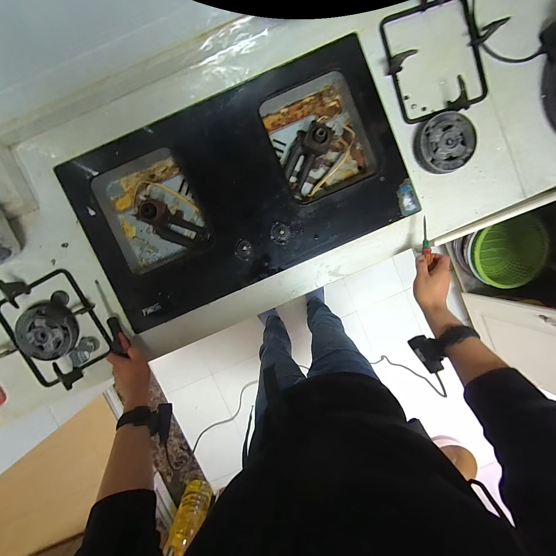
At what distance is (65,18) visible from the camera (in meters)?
0.673

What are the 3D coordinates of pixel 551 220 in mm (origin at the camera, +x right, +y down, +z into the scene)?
(1155, -245, 1049)

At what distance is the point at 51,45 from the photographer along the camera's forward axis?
2.150ft

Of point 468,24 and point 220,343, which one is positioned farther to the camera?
point 220,343

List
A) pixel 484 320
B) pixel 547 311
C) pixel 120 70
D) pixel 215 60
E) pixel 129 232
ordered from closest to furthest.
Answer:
pixel 120 70
pixel 215 60
pixel 129 232
pixel 547 311
pixel 484 320

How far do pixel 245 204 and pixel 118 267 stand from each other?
1.121 feet

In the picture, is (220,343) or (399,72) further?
(220,343)

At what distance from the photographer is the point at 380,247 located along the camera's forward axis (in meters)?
0.603

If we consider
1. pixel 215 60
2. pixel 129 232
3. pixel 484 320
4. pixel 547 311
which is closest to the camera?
pixel 215 60

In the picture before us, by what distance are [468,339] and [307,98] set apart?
642 mm

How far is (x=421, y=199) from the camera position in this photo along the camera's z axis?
0.602 m

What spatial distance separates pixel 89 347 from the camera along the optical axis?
0.602 metres

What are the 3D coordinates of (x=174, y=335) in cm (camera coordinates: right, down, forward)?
(-25.3, 14.1, 60.6)

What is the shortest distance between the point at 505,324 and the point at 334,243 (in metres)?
1.091

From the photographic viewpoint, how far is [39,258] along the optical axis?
58.3 cm

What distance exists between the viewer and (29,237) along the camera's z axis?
22.59 inches

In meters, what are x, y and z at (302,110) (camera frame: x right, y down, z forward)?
(0.062, -0.427, 0.632)

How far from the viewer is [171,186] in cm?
62.2

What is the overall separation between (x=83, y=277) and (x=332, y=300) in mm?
1143

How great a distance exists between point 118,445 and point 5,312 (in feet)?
1.451

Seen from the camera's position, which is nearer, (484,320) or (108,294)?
(108,294)

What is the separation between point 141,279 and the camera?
0.601m

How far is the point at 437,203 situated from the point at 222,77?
1.911 feet
